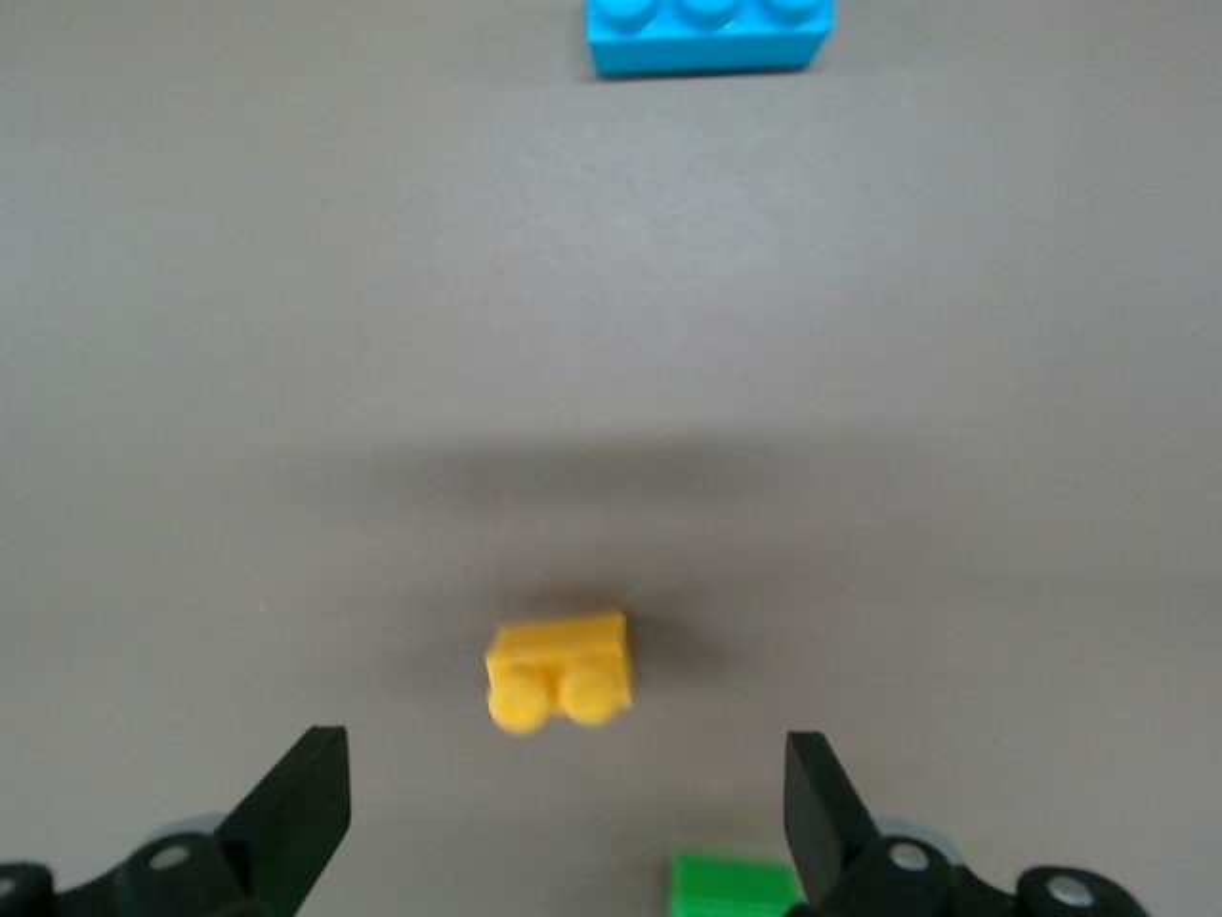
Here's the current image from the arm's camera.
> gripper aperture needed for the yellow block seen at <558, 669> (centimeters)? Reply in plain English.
The yellow block seen at <558, 669> is approximately 6.5 cm in width.
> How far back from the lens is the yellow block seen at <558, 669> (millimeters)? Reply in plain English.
The yellow block seen at <558, 669> lies at roughly 335 mm from the camera.
